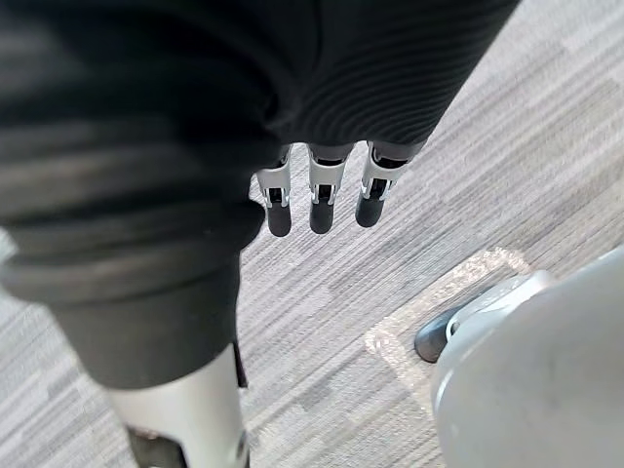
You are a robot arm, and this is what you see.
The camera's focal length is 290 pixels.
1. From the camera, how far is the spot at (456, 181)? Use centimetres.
53.5
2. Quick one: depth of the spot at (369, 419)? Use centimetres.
51.8
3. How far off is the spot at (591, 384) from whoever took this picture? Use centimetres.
13.0
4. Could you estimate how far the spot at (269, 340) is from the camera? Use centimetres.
59.3
